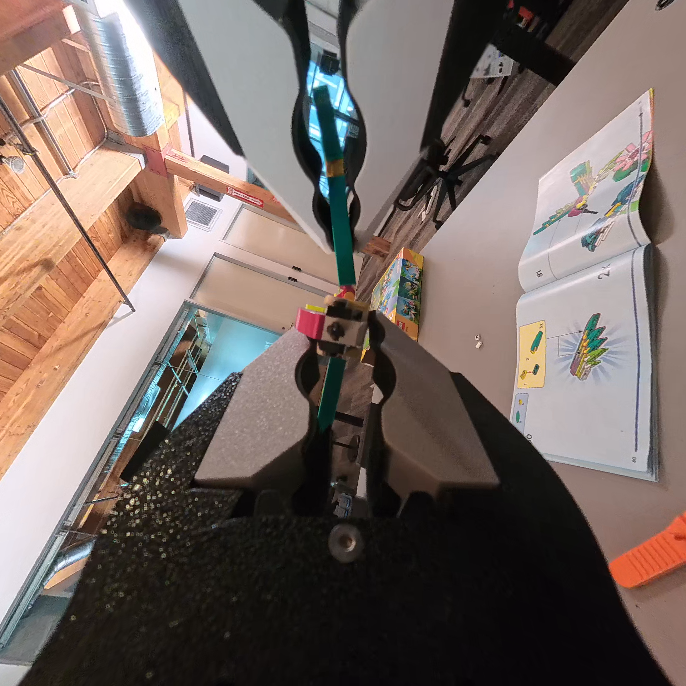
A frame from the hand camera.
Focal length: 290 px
The estimated depth of the point at (x=501, y=642) from the camera is 4 centimetres.
From where the picture was taken, the point at (x=39, y=166) is about 198 centimetres away.
The distance between the camera and the point at (x=508, y=88) comes out to 214 centimetres.
From where the picture was taken, the point at (x=1, y=625) is about 246 centimetres away.
Straight-line distance, the point at (x=145, y=48) to the point at (x=508, y=88): 275 centimetres.
The point at (x=52, y=444) lies at roughly 301 centimetres from the camera.
The point at (x=145, y=48) and the point at (x=538, y=439) differ in depth, and the closer of them is the point at (x=538, y=439).
